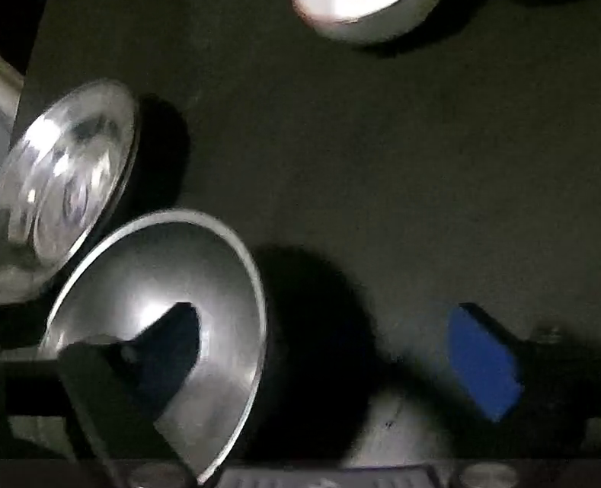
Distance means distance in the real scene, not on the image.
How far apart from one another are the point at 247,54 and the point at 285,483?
0.326 metres

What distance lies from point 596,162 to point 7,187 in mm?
386

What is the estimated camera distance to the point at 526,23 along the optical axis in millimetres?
248

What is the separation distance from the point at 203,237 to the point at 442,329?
96 millimetres

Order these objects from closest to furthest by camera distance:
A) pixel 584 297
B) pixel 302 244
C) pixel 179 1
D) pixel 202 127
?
pixel 584 297 → pixel 302 244 → pixel 202 127 → pixel 179 1

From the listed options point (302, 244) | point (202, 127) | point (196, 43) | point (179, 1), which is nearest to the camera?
point (302, 244)

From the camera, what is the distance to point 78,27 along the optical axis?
522 millimetres

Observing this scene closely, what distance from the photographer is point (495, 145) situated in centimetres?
23.0

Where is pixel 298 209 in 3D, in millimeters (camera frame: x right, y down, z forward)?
(-1, -16, 270)

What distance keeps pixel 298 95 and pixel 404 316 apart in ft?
0.481

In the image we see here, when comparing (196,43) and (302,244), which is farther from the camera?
(196,43)

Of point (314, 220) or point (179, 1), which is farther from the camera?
point (179, 1)

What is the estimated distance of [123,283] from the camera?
22.9 centimetres

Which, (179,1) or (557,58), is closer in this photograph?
(557,58)

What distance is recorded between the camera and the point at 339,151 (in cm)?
27.3

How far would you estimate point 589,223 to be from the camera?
0.195 m

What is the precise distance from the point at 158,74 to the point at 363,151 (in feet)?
0.656

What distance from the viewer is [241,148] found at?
309 mm

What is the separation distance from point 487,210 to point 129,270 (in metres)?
0.149

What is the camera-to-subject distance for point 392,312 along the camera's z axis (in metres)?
0.223

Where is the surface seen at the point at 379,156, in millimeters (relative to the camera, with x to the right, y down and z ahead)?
(37, -41, 259)

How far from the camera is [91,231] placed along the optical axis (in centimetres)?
29.9

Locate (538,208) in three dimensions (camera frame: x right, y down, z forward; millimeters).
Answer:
(94, -12, 209)
